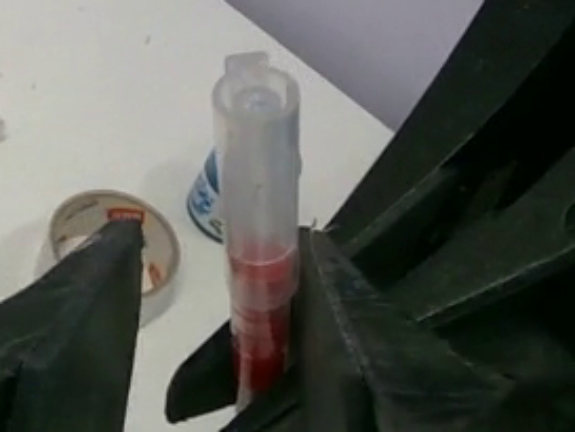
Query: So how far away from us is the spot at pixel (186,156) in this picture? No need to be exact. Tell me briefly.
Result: Estimated at 65 cm.
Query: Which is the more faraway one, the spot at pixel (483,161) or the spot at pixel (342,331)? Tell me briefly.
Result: The spot at pixel (483,161) is farther.
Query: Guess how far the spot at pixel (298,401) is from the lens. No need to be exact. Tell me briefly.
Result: Close to 15 cm.
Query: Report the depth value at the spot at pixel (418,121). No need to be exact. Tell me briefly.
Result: Depth: 17 cm.
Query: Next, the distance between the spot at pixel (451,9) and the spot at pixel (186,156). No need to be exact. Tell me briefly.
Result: roughly 29 cm
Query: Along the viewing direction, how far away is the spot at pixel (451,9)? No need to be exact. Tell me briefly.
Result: 75 cm or so.
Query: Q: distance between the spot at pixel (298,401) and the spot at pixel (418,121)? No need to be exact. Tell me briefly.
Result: It's about 6 cm.
